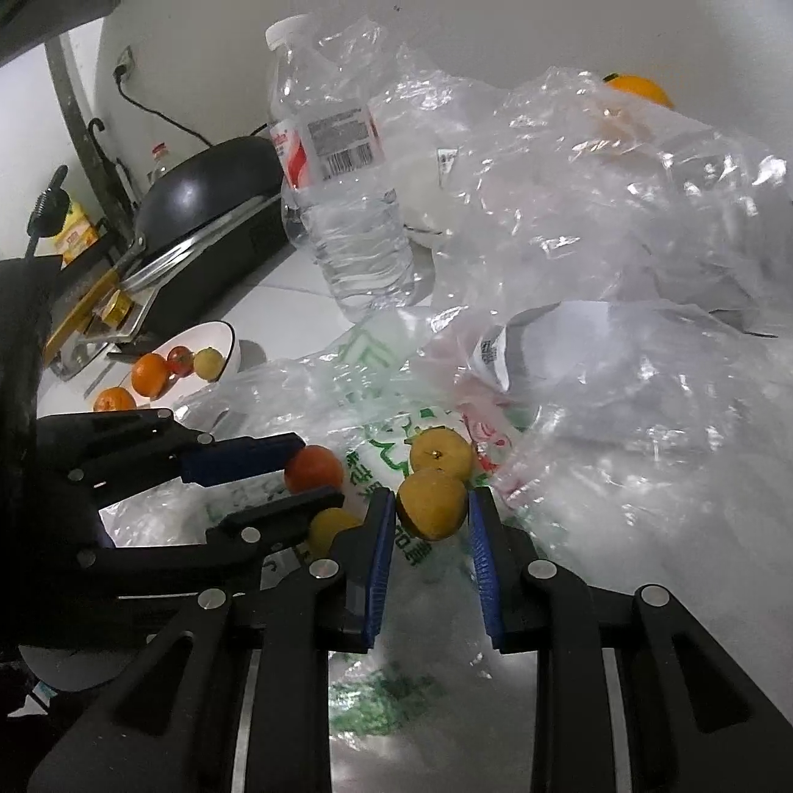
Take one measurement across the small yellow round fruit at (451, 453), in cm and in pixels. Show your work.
True size ≈ 2.6 cm
Endpoints: (411, 445), (475, 459)
Apparent size = √((475 − 411)² + (459 − 445)²) = 66 px
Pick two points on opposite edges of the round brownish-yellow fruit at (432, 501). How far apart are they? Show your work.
True size ≈ 2.3 cm
Endpoints: (416, 535), (446, 473)
Apparent size = √((446 − 416)² + (535 − 473)²) = 69 px
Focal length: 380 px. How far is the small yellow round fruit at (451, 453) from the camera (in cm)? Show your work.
Depth = focal length × true size ÷ apparent size = 380 × 2.6 ÷ 66 = 15.0 cm
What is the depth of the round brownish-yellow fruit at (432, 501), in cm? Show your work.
Depth = focal length × true size ÷ apparent size = 380 × 2.3 ÷ 69 = 12.7 cm
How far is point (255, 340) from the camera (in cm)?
30.0
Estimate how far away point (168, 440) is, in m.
0.13
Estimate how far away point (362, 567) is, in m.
0.08
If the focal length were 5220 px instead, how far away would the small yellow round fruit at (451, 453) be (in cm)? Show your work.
Depth = focal length × true size ÷ apparent size = 5220 × 2.6 ÷ 66 = 205.6 cm
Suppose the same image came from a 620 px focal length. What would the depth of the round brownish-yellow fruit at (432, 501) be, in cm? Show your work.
Depth = focal length × true size ÷ apparent size = 620 × 2.3 ÷ 69 = 20.7 cm
